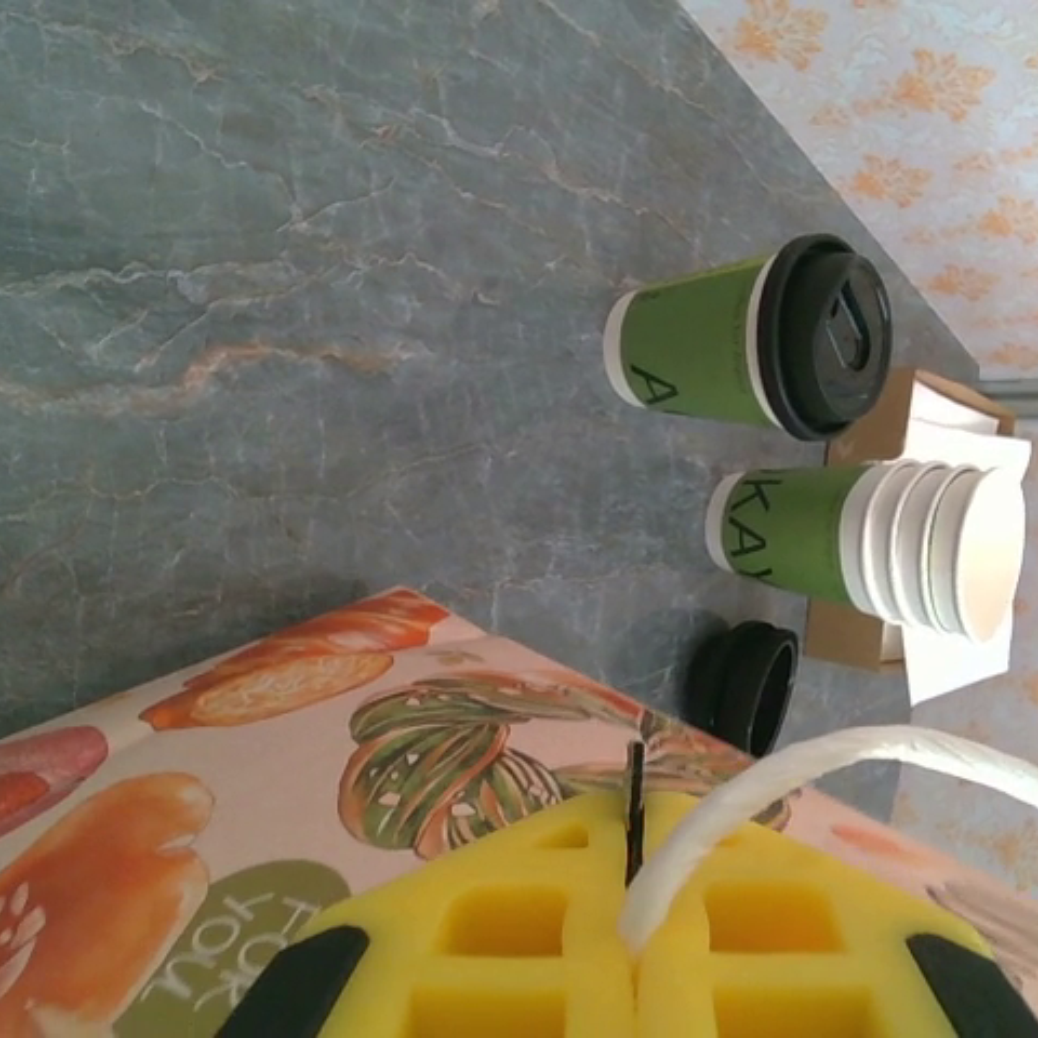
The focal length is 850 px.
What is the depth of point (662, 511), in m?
0.472
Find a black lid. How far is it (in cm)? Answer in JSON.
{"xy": [822, 314], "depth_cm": 33.9}
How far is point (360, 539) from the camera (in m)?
0.336
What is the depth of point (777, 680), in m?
0.527
